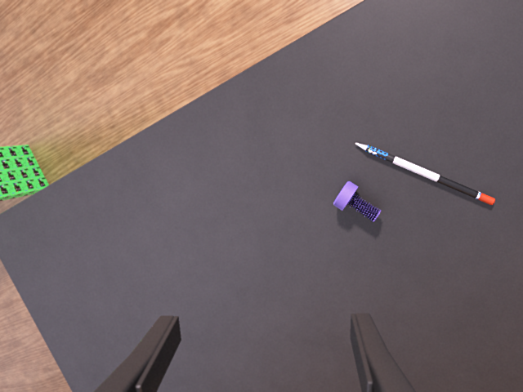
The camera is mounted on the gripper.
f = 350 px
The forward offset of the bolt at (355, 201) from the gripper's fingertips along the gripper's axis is 9 inches.
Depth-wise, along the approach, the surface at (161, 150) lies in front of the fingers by 13 inches.
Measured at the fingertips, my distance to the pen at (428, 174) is 11 inches.
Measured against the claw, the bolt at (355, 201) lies right.
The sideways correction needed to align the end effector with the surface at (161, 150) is 6 inches left.
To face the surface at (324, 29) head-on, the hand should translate 2 inches right and 6 inches up.
